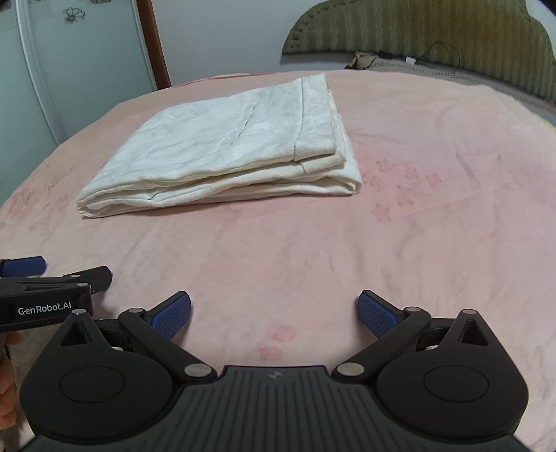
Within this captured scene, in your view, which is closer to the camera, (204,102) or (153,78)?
(204,102)

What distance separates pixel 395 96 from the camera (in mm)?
395

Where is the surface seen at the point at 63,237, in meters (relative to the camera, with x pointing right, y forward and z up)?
(-0.238, 0.212, -0.005)

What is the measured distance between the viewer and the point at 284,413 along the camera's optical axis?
0.043 metres

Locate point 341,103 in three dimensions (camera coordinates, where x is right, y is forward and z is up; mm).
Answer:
(100, 369, 206)

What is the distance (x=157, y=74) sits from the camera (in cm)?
122.0

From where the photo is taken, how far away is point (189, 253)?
183 mm

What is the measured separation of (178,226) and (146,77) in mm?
1475

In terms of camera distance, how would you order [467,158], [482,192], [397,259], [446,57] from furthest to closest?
[446,57], [467,158], [482,192], [397,259]

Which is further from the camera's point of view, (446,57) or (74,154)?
(446,57)

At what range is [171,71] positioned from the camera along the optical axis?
4.113 feet

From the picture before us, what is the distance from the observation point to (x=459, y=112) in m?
0.338

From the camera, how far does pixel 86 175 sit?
303 millimetres

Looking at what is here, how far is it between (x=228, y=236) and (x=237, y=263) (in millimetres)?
27

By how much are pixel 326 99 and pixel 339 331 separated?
240mm

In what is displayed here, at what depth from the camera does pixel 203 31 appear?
1059mm

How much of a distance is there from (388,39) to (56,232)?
1447 millimetres

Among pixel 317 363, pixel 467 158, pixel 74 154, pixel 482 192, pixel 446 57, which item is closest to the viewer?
pixel 317 363

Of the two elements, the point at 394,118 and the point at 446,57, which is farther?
the point at 446,57

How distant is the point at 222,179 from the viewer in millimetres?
202

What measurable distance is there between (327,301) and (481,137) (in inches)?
13.69

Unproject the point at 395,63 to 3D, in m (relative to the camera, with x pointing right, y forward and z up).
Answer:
(0.497, 0.839, 0.715)

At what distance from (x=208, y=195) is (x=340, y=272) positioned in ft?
0.396
